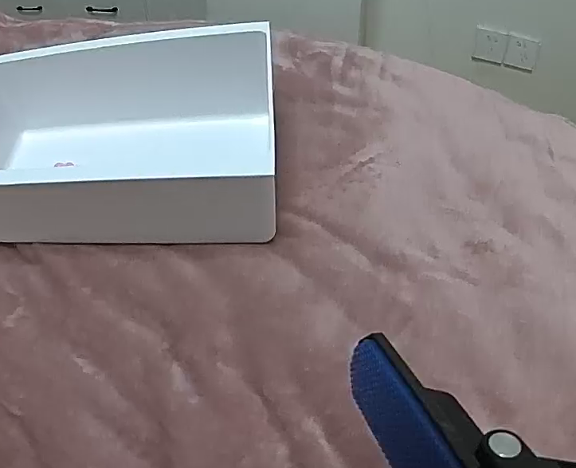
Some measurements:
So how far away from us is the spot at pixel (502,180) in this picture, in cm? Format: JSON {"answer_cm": 43.4}
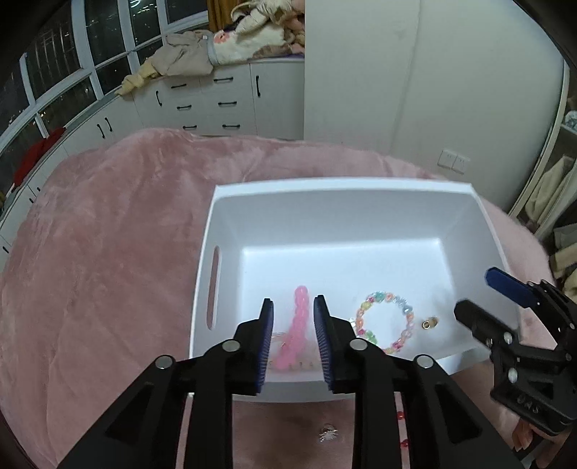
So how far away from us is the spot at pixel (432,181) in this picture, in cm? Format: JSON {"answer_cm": 19.3}
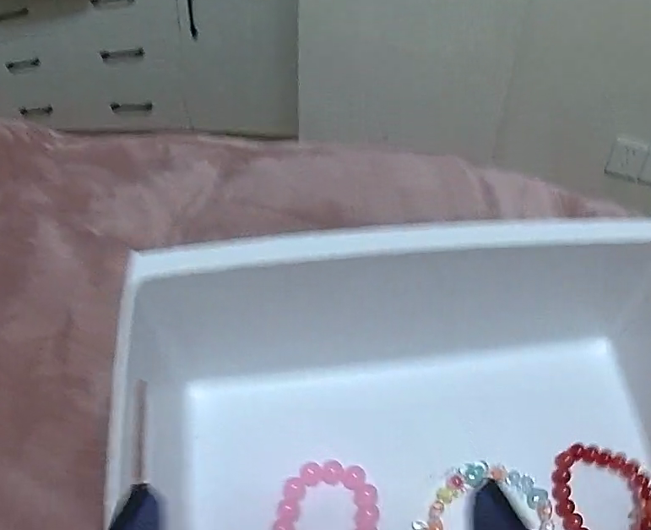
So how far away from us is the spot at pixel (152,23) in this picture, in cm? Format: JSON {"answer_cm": 118.7}
